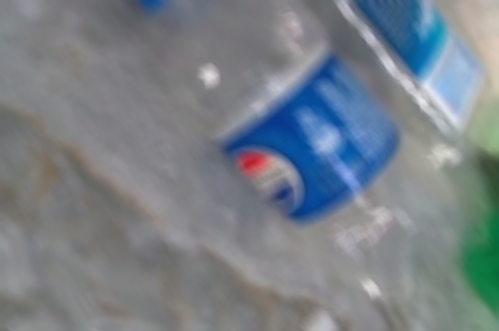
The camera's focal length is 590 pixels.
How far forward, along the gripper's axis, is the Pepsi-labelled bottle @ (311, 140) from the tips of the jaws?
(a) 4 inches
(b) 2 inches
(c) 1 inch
a
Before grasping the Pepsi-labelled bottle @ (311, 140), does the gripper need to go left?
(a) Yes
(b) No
b
